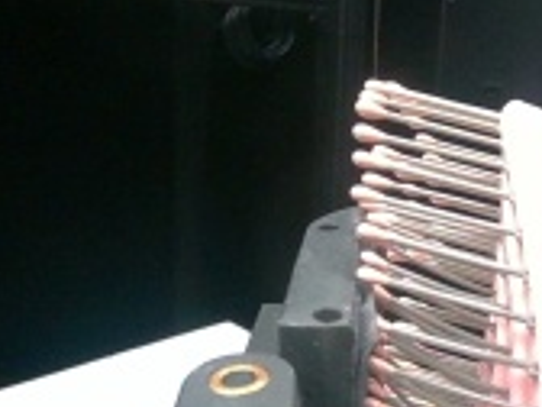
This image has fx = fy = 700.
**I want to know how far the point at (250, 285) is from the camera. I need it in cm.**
159.1 cm

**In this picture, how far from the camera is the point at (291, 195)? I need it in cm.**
161.0 cm

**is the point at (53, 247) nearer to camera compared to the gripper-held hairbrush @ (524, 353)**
no

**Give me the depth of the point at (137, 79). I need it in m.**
1.362 m

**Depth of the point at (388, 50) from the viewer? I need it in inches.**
58.8 in

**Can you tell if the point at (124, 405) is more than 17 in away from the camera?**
yes

